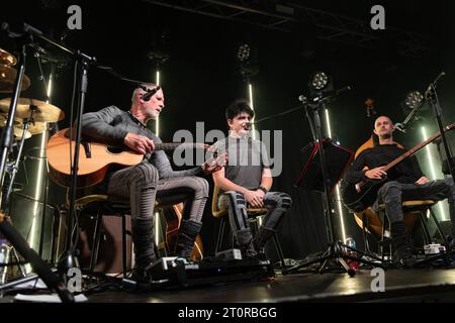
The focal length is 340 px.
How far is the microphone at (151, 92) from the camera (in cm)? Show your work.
Edges: (142, 87), (160, 87)
Physical size across the view: about 12.3 cm
Size in the image = 160 - 142 = 18 px
Depth = focal length * physical size / size in the image = 340 * 12.3 / 18 = 232.3 cm
